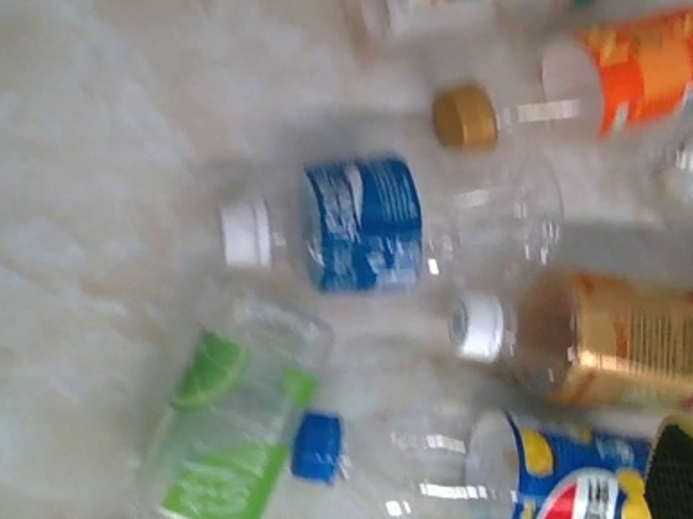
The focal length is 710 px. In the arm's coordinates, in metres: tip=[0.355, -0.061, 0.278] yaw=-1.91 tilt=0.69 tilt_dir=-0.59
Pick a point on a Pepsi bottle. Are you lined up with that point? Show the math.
Pepsi bottle: pixel (575, 496)
Spot straight below the gripper: (197, 373)
Error right in the picture ≈ 0.166 m
Error up in the picture ≈ -0.054 m
Picture right, in the arm's axes = (cos(yaw), sin(yaw)) = (cos(-1.91), sin(-1.91)) = (-0.333, -0.943)
Picture up, in the arm's axes = (-sin(yaw), cos(yaw)) = (0.943, -0.333)
Move = error right × picture right + error up × picture up = 0.166 × (-0.333, -0.943) + (-0.054) × (0.943, -0.333) = (-0.106, -0.139) m
New position = tip + move = (0.355, -0.061) + (-0.106, -0.139) = (0.249, -0.200) m
Length of the move = √((-0.106)² + (-0.139)²) = 0.175 m
Lined up (within 0.02 m)? 0.175 ≥ 0.02, so no
